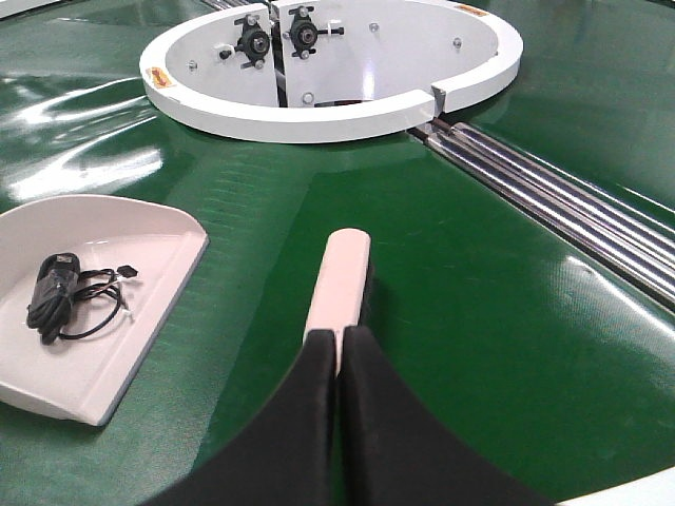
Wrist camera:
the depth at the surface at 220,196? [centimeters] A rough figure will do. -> I'd estimate 60 centimeters.
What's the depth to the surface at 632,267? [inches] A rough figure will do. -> Estimated at 19 inches.
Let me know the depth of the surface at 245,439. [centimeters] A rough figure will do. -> It's roughly 8 centimeters from the lens.
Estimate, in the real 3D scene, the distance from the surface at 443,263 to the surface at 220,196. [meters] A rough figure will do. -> approx 0.26 meters
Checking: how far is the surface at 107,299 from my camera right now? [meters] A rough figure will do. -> It's about 0.47 meters away.
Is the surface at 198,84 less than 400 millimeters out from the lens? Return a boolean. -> False
